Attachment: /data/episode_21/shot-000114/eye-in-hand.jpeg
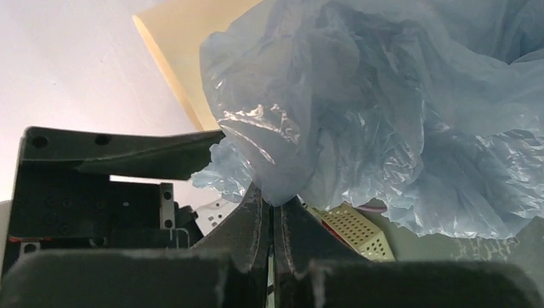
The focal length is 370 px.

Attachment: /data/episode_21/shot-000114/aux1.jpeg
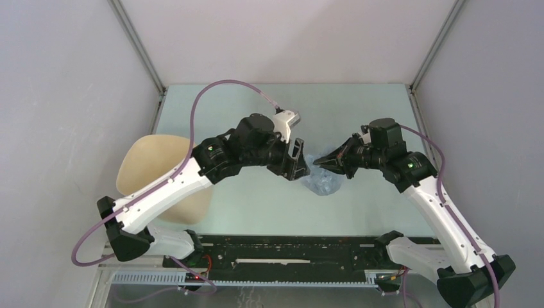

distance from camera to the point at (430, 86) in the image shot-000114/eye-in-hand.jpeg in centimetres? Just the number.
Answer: 12.0
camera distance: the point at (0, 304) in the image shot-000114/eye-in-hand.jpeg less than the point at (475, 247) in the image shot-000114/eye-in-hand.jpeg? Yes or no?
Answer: yes
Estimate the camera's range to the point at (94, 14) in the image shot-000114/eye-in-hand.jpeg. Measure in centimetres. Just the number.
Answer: 70.4
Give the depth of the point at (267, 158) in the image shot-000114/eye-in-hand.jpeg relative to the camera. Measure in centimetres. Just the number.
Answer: 10.8
